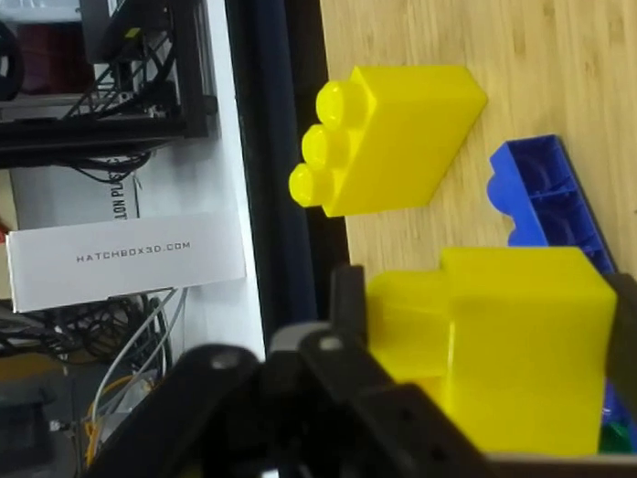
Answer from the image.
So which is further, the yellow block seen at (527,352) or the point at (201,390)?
yellow block seen at (527,352)
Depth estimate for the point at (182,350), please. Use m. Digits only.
1.06
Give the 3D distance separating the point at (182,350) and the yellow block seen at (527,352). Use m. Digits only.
0.95
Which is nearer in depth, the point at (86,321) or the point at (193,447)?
point at (193,447)
